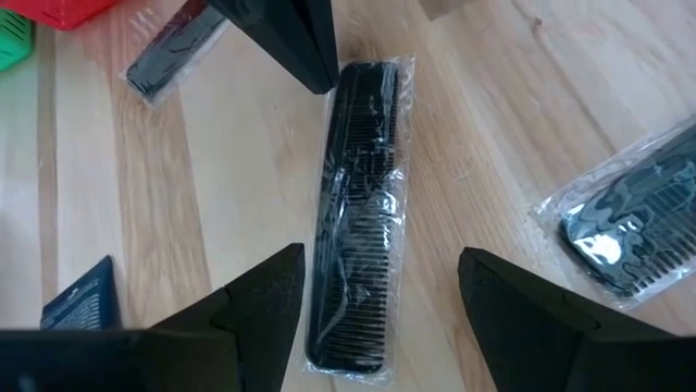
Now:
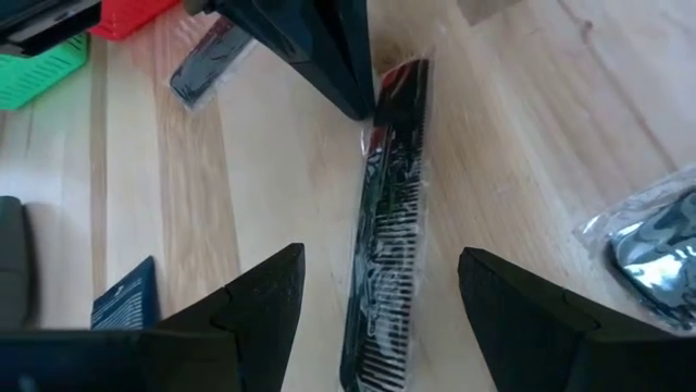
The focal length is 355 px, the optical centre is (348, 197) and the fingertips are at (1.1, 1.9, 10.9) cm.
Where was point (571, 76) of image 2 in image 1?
[523, 69]
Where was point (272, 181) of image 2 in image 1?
[238, 173]
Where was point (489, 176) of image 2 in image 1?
[451, 163]
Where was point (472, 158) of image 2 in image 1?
[435, 146]
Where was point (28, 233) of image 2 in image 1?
out of view
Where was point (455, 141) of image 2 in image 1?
[418, 129]
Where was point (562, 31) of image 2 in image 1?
[515, 27]
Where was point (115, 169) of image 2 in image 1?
[67, 166]
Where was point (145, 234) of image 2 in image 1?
[101, 234]
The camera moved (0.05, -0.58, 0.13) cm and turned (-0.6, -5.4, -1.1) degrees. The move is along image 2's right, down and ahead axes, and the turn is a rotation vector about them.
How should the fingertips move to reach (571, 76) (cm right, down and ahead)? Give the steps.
Match in image 1: (523, 69)
Lens distortion: small
Corrected for the turn = (523, 69) rotated by (0.6, 5.4, 1.1) degrees = (570, 62)
Shift in y = 62 − 76 = -14 px
Pixels from centre = 62 − 197 = -135 px
Depth = (focal length × move down − pixels from centre × move ahead) ÷ shift = (355 × (-0.58) − (-135) × 0.13) ÷ (-14) = (-205.9 − (-17.55)) ÷ (-14) = -188.35 ÷ (-14) = 13.5 cm
Right of the camera = (x − centre x) × depth ÷ focal length = (571 − 348) × 13.5 ÷ 355 = 8.5 cm
Down from the camera = (y − centre y) × depth ÷ focal length = (76 − 197) × 13.5 ÷ 355 = -4.6 cm
From the fingertips = (right, down, depth) − fingertips = (8.5, -4.6, 13.5) − (1.1, 1.9, 10.9) = (7.4, -6.5, 2.6) cm
Between the fingers? no
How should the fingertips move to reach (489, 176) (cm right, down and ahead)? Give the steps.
Match in image 1: (451, 163)
Lens distortion: small
Corrected for the turn = (451, 163) rotated by (0.6, 5.4, 1.1) degrees = (489, 160)
Shift in y = 160 − 176 = -16 px
Pixels from centre = 160 − 197 = -37 px
Depth = (focal length × move down − pixels from centre × move ahead) ÷ shift = (355 × (-0.58) − (-37) × 0.13) ÷ (-16) = (-205.9 − (-4.81)) ÷ (-16) = -201.09 ÷ (-16) = 12.6 cm
Right of the camera = (x − centre x) × depth ÷ focal length = (489 − 348) × 12.6 ÷ 355 = 5.0 cm
Down from the camera = (y − centre y) × depth ÷ focal length = (176 − 197) × 12.6 ÷ 355 = -0.7 cm
From the fingertips = (right, down, depth) − fingertips = (5.0, -0.7, 12.6) − (1.1, 1.9, 10.9) = (3.9, -2.6, 1.7) cm
Between the fingers? no
